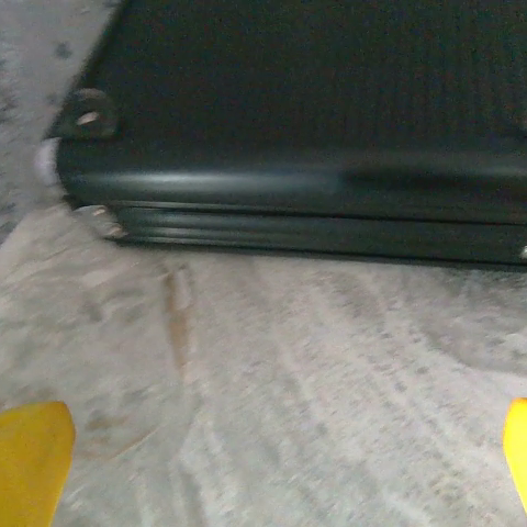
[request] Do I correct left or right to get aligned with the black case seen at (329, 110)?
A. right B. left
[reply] A.
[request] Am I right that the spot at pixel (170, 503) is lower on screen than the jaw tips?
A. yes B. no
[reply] A.
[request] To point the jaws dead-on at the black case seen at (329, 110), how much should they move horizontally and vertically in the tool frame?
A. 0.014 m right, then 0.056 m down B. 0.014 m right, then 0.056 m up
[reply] B.
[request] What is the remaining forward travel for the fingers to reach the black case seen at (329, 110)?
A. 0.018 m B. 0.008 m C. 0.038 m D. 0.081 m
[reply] D.
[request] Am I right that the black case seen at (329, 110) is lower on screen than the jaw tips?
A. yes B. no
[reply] B.
